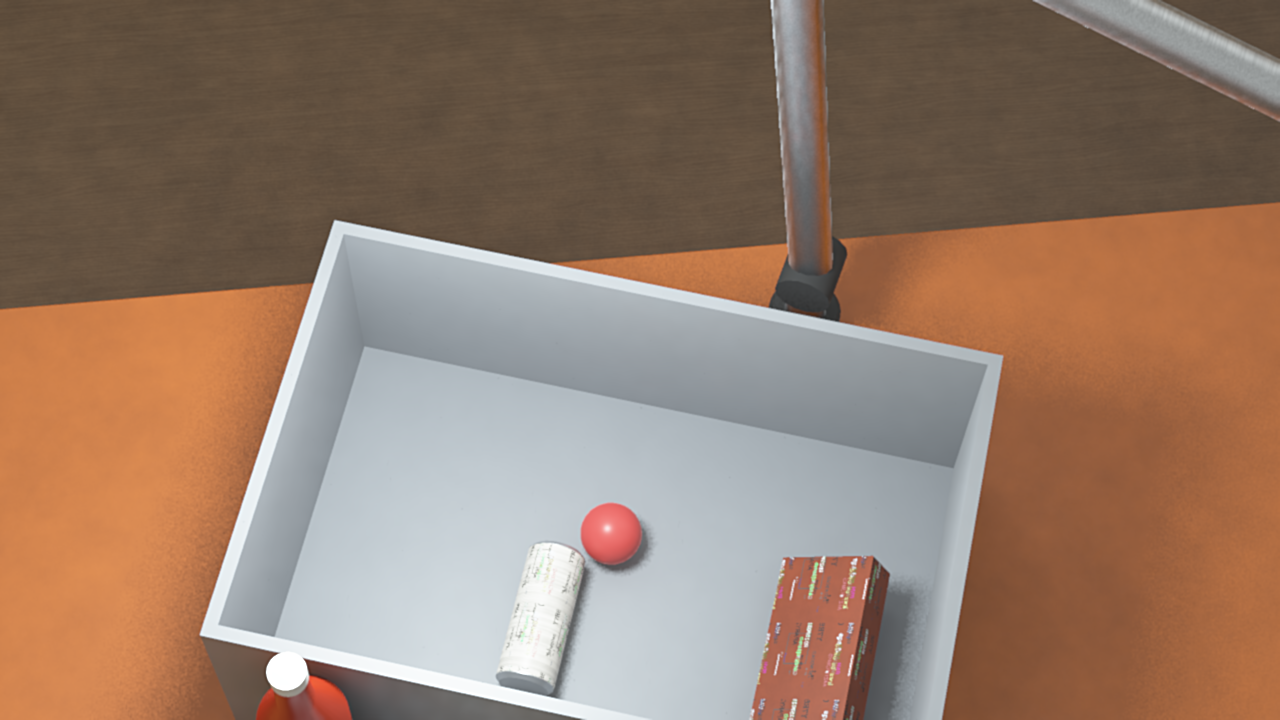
Based on this photo, what's the distance between the point at <944, 653> and the ball seen at <611, 533>, in m? Number only.
Answer: 0.36
Guess how far the ball seen at <611, 533> is from the lens. Give it in m. Number only.
Answer: 2.14
Of the can seen at <541, 618> and the point at <118, 48>, which lies nearer to the camera?
Answer: can seen at <541, 618>
At what distance from the camera does the point at <125, 511> appear, in m? Number only.
Answer: 2.20
For this image, determine the depth of the point at <994, 431>. Give it in m. Number only.
Answer: 2.26
What depth does the camera see the point at <944, 653> at, in m? Number only.
Answer: 1.92
how far is it the point at <125, 511> to the can seen at <541, 618>
Give it in m. Number only.
Answer: 0.41
Find the depth of the point at <790, 638>. Give it in m. Number only.
Answer: 2.11
